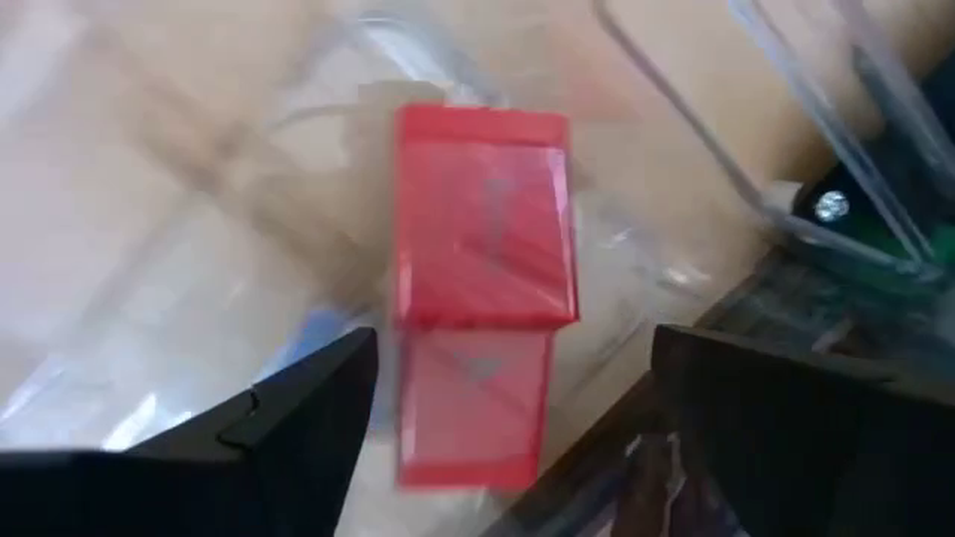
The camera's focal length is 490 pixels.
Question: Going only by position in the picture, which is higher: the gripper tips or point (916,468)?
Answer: the gripper tips

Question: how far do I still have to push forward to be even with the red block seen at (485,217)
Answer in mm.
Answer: 30 mm

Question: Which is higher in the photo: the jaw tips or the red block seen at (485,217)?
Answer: the red block seen at (485,217)

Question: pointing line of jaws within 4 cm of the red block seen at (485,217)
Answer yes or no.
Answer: yes

